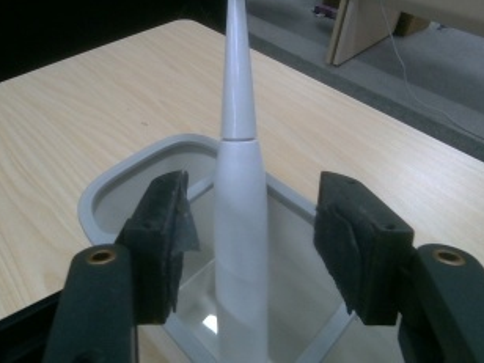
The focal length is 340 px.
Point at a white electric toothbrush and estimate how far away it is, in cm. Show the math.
Pixel: (239, 214)
Endpoints: (216, 174), (264, 174)
Size in the image = 264 - 216 = 48 px
Real size ~ 2.0 cm
Depth = focal length * real size / size in the image = 340 * 2.0 / 48 = 14.2 cm
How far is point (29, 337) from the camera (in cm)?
6.3
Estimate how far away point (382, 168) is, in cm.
31.5
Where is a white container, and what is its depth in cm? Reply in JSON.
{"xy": [124, 175], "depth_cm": 15.9}
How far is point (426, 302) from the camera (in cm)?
6.0
